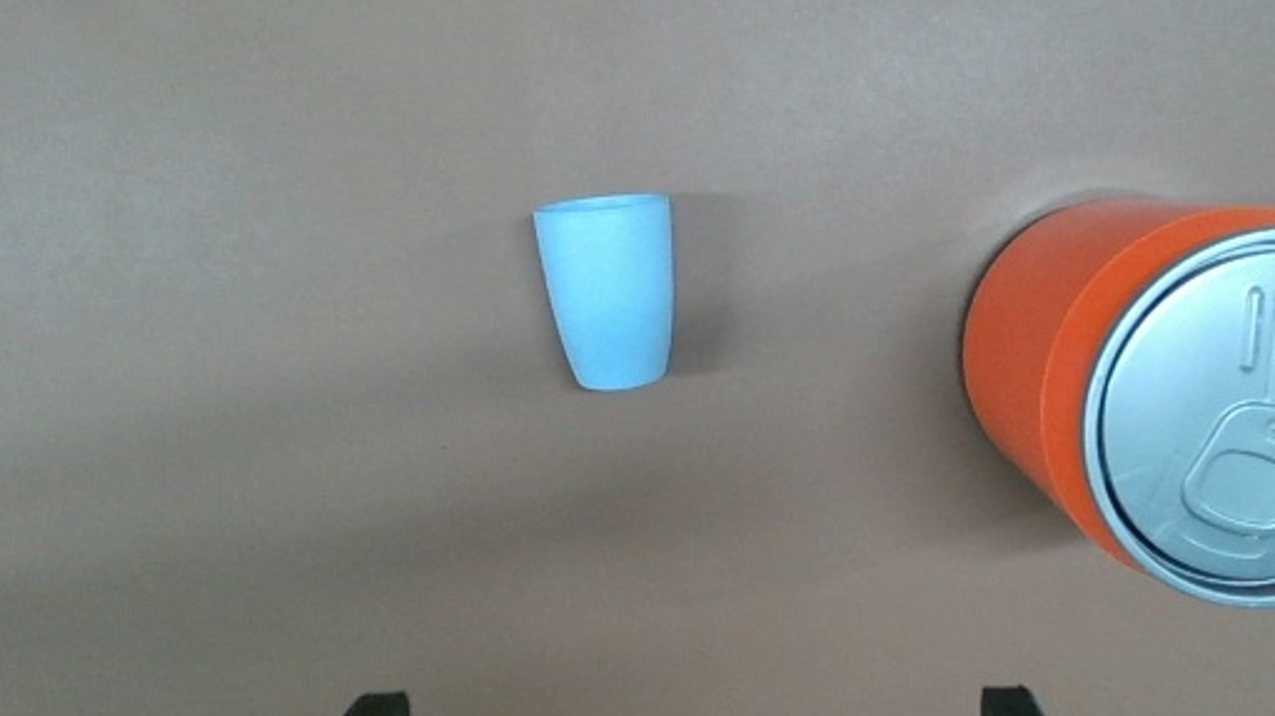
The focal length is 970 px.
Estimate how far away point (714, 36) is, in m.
0.549
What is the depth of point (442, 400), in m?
0.586
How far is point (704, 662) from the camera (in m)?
0.618
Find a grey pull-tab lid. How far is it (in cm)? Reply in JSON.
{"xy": [1273, 422], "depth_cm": 41.3}
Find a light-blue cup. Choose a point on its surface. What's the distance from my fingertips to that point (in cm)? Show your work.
Where the fingertips would meet: pixel (698, 704), depth: about 16.4 cm
Light-blue cup: pixel (602, 243), depth: about 51.3 cm
Ahead = object depth - fingertip depth = 51.3 - 16.4 = 34.9 cm
Right of the fingertips: about -7.4 cm
Down from the fingertips: about -11.8 cm
Distance = sqrt(ahead^2 + right^2 + down^2) = sqrt(34.9^2 + (-7.4)^2 + (-11.8)^2) = 37.6 cm
